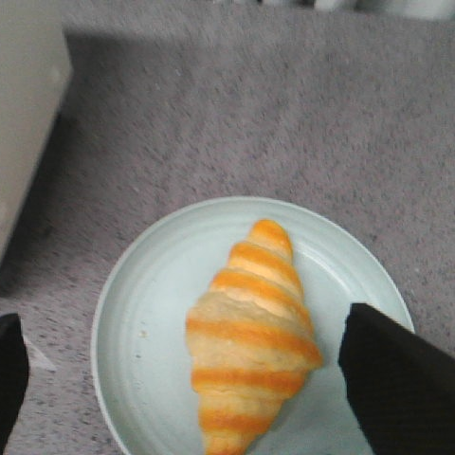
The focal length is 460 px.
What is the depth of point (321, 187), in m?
0.373
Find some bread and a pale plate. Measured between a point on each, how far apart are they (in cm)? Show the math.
Bread: pixel (249, 329), depth ~ 26.6 cm
Pale plate: pixel (141, 365), depth ~ 30.1 cm
Difference across the image ~ 7.2 cm
Depth difference = 30.1 - 26.6 = 3.5 cm
Distance = sqrt(difference across the image**2 + depth difference**2) = sqrt(7.2**2 + 3.5**2) = 8.0 cm
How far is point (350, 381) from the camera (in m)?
0.111
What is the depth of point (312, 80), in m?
0.431
